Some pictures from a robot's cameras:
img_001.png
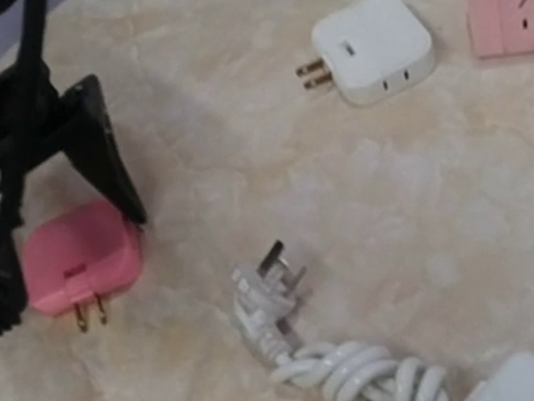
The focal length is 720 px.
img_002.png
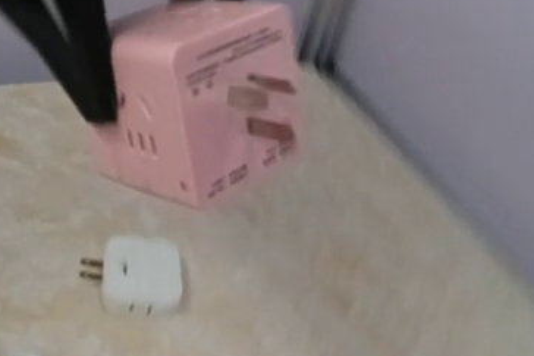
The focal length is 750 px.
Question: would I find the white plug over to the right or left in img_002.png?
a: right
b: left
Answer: b

